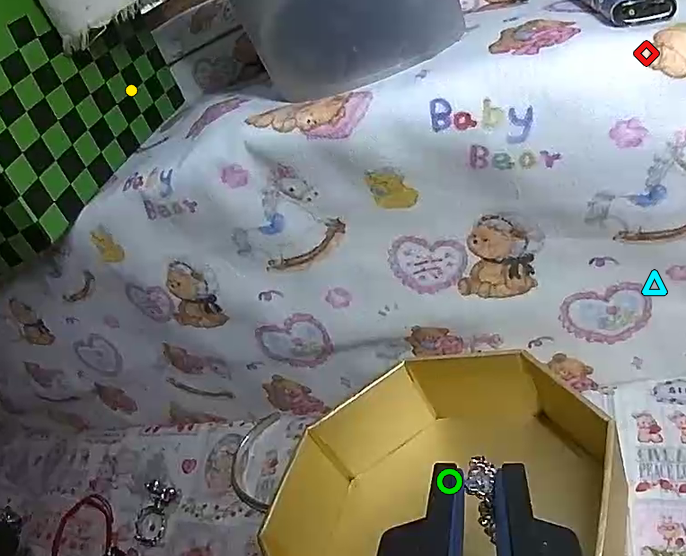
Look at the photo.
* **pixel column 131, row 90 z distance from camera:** 0.264 m
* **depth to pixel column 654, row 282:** 0.176 m
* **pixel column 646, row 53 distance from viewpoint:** 0.128 m
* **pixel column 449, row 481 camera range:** 0.107 m
